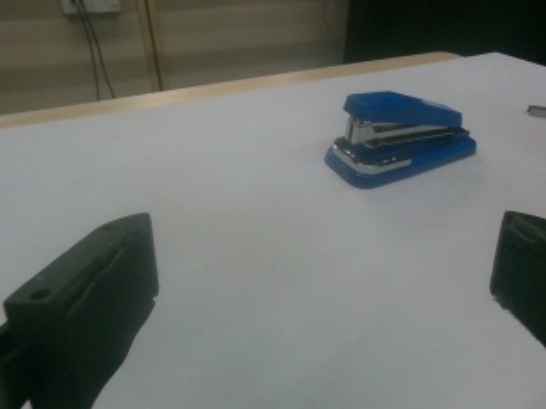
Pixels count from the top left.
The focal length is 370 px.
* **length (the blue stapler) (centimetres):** 11.2
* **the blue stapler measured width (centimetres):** 6.8
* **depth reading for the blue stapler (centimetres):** 29.6
